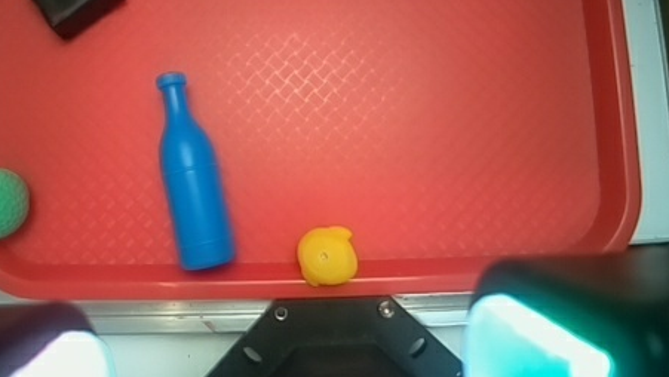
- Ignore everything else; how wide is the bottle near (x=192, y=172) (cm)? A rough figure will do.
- 3 cm.
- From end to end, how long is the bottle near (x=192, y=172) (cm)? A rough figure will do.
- 12 cm.
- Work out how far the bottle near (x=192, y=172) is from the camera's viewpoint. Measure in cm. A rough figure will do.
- 27 cm.
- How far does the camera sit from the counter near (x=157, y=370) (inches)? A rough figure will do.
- 11 in.
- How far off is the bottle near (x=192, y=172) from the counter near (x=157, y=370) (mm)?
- 123 mm.
